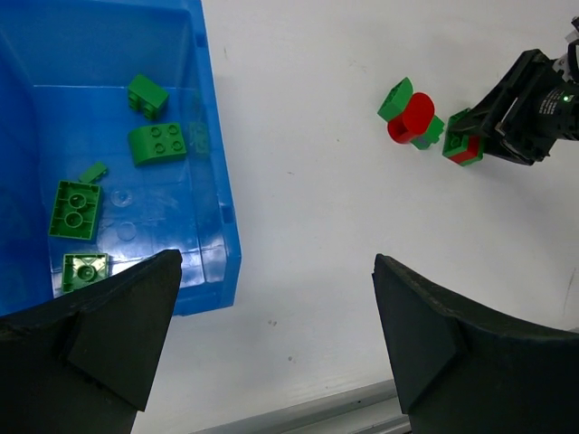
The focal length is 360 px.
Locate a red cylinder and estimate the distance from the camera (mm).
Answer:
(408, 117), 433 mm

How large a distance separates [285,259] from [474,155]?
0.293 metres

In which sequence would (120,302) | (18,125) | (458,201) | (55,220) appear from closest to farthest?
1. (120,302)
2. (18,125)
3. (55,220)
4. (458,201)

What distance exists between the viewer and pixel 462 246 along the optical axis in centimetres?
46.7

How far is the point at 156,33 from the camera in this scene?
282 millimetres

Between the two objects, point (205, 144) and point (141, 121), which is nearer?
point (205, 144)

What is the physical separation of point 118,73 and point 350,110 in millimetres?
262

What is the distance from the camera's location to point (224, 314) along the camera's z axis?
1.127ft

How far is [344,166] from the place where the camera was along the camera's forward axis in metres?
0.424

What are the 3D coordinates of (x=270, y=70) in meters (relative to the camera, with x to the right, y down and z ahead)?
(-0.022, -0.175, 0.412)

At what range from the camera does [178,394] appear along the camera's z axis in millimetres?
317

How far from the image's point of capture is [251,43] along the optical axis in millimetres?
409

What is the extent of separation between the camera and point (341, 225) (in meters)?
0.407

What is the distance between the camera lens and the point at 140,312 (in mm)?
110

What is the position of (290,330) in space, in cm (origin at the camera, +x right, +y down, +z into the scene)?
(0.1, 11.3, 36.5)

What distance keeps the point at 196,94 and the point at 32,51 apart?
0.431ft

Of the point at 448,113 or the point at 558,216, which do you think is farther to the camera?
the point at 558,216

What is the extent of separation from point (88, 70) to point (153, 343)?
29.0cm
